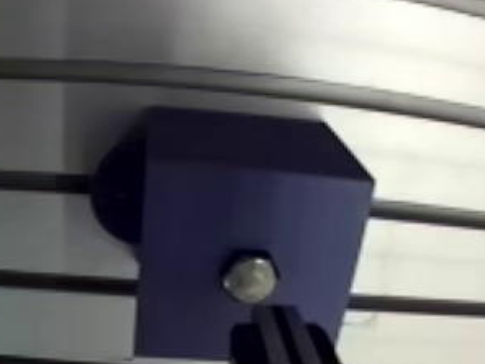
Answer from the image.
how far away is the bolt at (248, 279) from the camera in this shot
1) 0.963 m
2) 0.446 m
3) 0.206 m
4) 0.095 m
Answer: 3
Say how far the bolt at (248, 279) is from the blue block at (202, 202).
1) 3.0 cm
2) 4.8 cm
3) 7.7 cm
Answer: 1
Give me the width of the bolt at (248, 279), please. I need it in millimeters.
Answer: 16 mm.
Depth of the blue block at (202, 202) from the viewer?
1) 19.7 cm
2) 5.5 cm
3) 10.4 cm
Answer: 1
